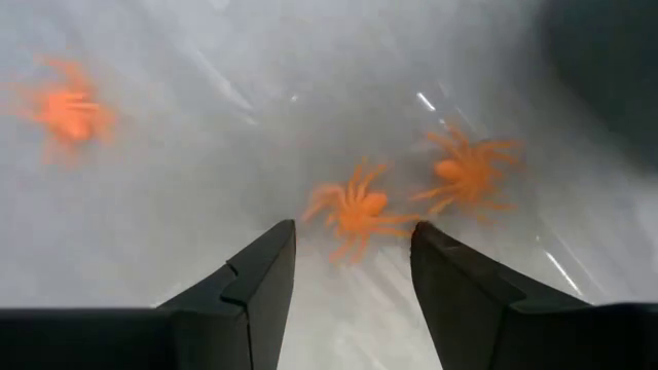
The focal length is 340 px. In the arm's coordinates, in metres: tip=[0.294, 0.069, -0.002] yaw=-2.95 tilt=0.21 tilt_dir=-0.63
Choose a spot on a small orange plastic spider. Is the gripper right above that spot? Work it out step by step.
Small orange plastic spider: pixel (357, 215)
Where the gripper would land: (360, 236)
Error right in the image ≈ -0.002 m
Error up in the image ≈ 0.007 m
Image right, in the arm's axes = (cos(yaw), sin(yaw)) = (cos(-2.95), sin(-2.95)) = (-0.982, -0.190)
Image up, in the arm's axes = (-sin(yaw), cos(yaw)) = (0.190, -0.982)
Move = error right × image right + error up × image up = -0.002 × (-0.982, -0.190) + 0.007 × (0.190, -0.982) = (0.003, -0.006) m
Target = tip + move = (0.294, 0.069) + (0.003, -0.006) = (0.297, 0.063) m
Length of the move = √(0.003² + (-0.006)²) = 0.007 m
Lined up (within 0.02 m)? 0.007 < 0.02, so yes
